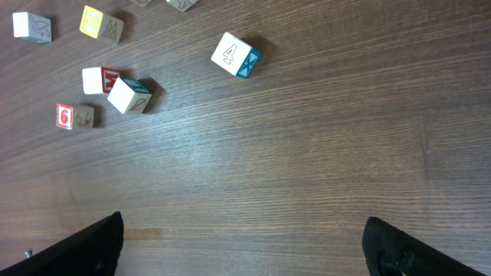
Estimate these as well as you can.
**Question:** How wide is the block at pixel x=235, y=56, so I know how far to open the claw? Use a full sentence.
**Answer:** The block at pixel x=235, y=56 has a width of 0.03 m.

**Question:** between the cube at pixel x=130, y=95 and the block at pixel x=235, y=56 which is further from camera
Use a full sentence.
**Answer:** Of the cube at pixel x=130, y=95 and the block at pixel x=235, y=56, the camera is farther from the cube.

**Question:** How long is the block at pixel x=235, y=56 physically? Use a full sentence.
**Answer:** From one end to the other, the block at pixel x=235, y=56 is roughly 0.04 m.

